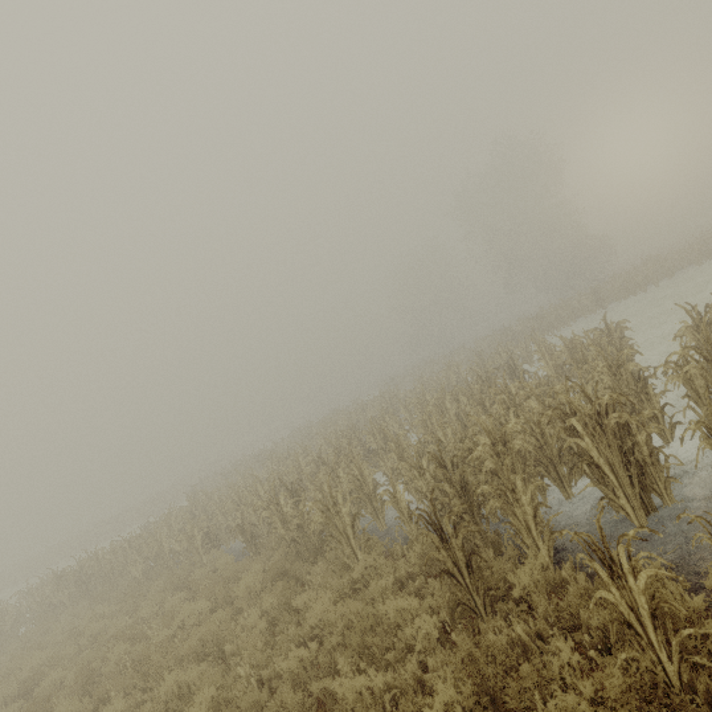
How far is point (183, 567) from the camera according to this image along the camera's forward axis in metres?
13.6

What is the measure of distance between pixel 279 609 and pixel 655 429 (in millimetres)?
7010

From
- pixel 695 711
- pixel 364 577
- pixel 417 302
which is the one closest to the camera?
pixel 695 711

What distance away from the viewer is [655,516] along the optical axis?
5.82 m

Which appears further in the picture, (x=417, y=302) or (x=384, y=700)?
(x=417, y=302)

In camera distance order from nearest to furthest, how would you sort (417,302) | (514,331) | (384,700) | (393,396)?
(384,700)
(393,396)
(514,331)
(417,302)

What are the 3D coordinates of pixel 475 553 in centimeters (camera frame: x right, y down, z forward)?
(145, 234, 516)

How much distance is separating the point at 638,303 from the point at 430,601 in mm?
25229

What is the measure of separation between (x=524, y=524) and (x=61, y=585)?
759 inches

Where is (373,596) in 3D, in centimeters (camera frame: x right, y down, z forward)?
(31, 369, 681)

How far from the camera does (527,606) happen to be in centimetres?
541

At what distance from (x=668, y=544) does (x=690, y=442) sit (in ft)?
9.90

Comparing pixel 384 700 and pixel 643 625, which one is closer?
pixel 643 625

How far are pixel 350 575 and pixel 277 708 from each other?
2.53 m

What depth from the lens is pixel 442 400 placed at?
13.0 meters

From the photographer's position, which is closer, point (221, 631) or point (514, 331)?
point (221, 631)

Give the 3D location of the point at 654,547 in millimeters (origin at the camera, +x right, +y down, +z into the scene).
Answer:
(3750, 2373, 5277)

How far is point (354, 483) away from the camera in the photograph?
33.9 ft

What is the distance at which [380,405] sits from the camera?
77.9 ft
